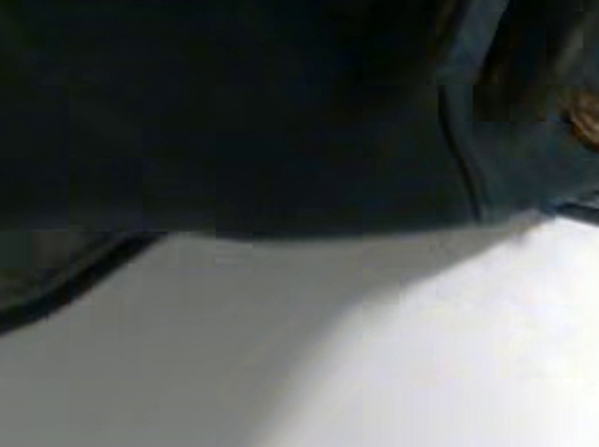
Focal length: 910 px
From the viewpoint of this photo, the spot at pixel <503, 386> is 0.179 metres away.
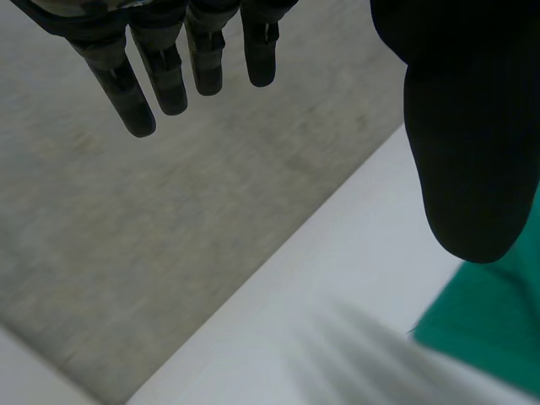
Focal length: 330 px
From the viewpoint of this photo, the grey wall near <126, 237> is 0.624 metres away.
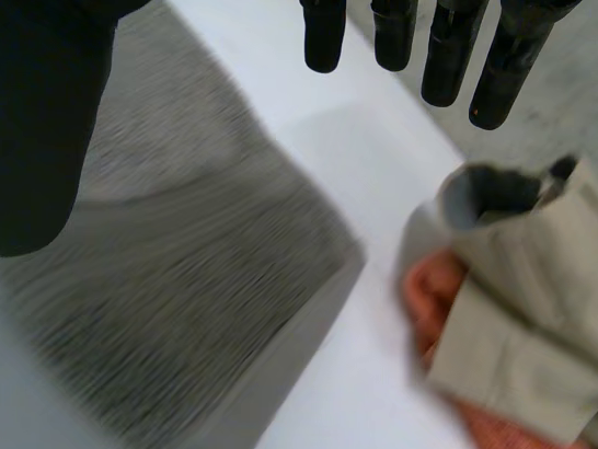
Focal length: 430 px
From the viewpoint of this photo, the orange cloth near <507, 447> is 0.239 metres away.
